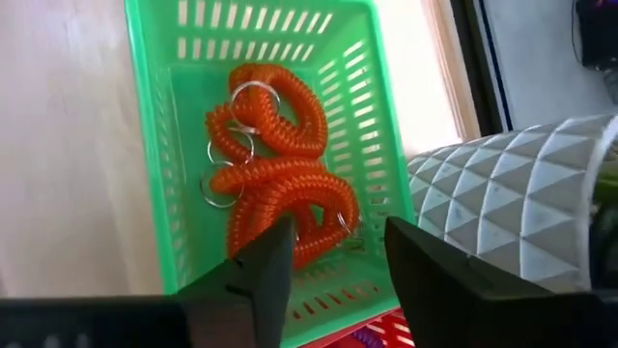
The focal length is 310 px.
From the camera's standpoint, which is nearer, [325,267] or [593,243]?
[593,243]

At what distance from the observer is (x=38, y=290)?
0.141m

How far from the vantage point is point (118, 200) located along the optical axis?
0.156 m

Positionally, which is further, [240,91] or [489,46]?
[489,46]

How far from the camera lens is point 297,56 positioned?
7.43 inches

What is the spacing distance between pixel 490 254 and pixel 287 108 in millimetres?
128

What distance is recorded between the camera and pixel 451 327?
66 mm

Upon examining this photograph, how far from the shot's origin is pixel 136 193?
15.9cm

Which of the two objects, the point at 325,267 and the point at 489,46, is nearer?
the point at 325,267

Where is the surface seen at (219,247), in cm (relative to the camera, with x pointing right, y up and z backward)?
(-5.1, -4.0, -17.3)

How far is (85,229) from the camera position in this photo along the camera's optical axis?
5.89 inches

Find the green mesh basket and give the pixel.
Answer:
(150,145)

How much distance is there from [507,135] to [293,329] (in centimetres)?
14.5

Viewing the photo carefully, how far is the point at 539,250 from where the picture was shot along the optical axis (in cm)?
11.1

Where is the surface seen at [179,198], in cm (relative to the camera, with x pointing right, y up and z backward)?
(-6.6, -1.1, -15.4)

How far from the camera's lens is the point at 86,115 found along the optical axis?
0.153 meters

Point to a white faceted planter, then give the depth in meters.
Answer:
[502,204], 0.130 meters

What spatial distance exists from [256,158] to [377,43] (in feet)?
0.285

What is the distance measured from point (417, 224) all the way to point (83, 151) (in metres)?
0.173
